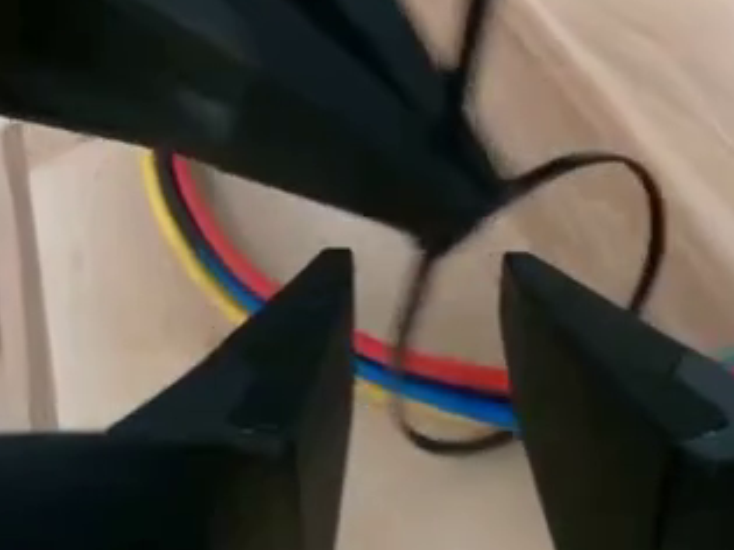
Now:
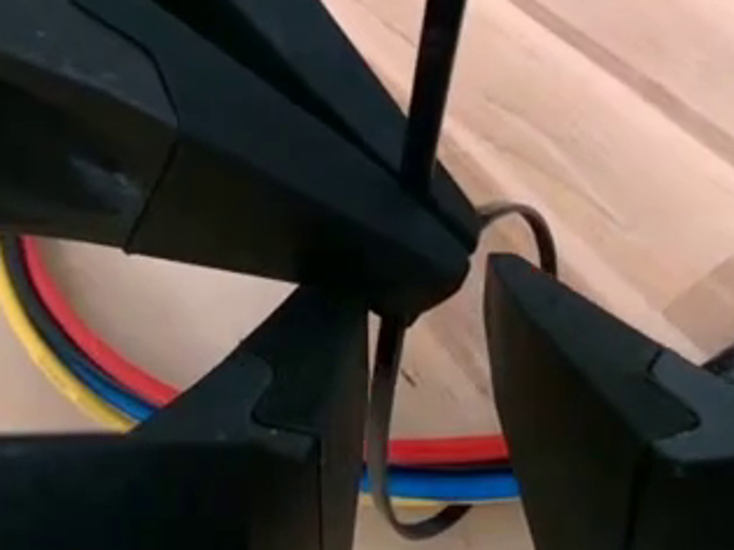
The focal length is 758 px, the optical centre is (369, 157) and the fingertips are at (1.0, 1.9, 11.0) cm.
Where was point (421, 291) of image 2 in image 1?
[449, 225]
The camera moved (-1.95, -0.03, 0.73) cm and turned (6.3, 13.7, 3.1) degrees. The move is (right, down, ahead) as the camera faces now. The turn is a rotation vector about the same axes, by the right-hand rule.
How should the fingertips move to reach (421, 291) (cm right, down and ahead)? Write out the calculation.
In image 1: (449, 225)
Lens distortion: small
Without the rotation = (449, 225) rotated by (-6.3, -13.7, -3.1) degrees = (273, 311)
Parallax in x = 273 - 421 = -148 px
Pixels from centre = 273 - 369 = -96 px
Depth = (focal length × move right - pixels from centre × move ahead) / parallax = (758 × (-1.95) - (-96) × 0.73) / (-148) = (-1478.1 - (-70.08)) / (-148) = -1408.02 / (-148) = 9.5 cm
Right of the camera = (x - centre x) × depth / focal length = (421 - 369) × 9.5 / 758 = 0.7 cm
Down from the camera = (y - centre y) × depth / focal length = (291 - 157) × 9.5 / 758 = 1.7 cm
Offset = (right, down, depth) - fingertips = (0.7, 1.7, 9.5) - (1.0, 1.9, 11.0) = (-0.3, -0.2, -1.5) cm
Between the fingers? yes
